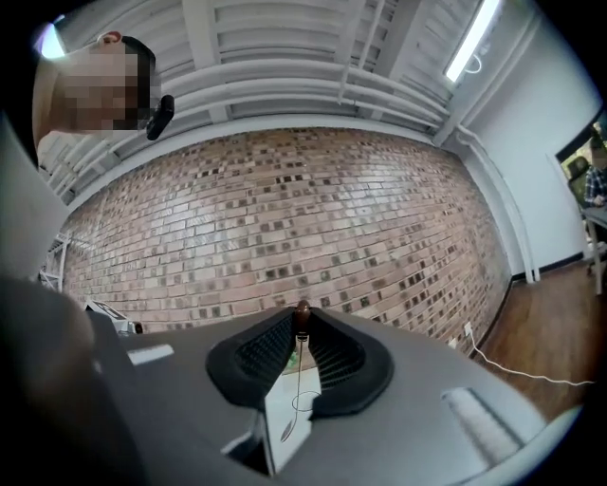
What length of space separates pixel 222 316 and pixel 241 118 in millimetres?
1700

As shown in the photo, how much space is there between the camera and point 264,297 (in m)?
0.611

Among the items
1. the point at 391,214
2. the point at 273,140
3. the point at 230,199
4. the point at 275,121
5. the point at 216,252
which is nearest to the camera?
the point at 216,252

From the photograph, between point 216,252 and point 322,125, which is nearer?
point 216,252

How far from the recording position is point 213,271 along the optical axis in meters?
0.619

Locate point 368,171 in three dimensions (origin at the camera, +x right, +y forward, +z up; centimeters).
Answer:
(48.9, 96.2, 50.5)

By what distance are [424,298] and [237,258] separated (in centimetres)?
109.3

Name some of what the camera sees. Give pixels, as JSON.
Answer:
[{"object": "thin-handled spoon", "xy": [300, 313]}]

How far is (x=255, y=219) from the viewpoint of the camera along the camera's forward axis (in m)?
0.732

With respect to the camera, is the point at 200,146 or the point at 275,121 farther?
the point at 275,121

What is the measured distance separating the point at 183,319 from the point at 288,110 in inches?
75.14

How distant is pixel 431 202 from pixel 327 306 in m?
1.205

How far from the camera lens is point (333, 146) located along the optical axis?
1013 millimetres

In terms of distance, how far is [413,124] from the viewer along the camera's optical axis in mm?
1564

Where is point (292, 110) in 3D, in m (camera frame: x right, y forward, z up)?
(-0.112, 1.208, 1.349)

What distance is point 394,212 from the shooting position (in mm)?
860

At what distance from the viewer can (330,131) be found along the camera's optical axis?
1094 mm

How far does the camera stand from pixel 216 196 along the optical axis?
0.753m
